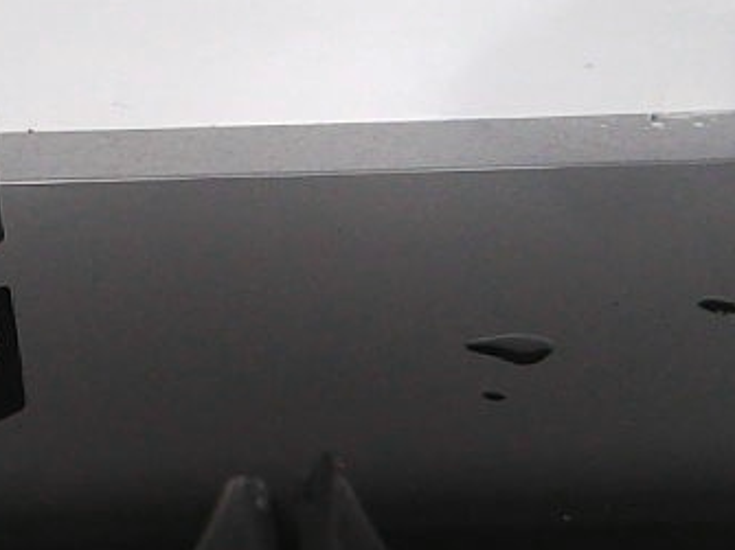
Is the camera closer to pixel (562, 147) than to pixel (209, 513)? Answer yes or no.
no
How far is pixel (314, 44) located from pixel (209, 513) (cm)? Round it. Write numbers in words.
thirty-three centimetres
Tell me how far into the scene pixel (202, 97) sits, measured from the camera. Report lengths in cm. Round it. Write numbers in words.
fifty-four centimetres
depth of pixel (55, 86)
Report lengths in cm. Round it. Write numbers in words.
fifty-three centimetres
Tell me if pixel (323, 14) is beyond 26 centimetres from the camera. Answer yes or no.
yes
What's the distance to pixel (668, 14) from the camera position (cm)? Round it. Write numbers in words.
fifty-five centimetres
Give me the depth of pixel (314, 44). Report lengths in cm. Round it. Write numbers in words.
fifty-four centimetres
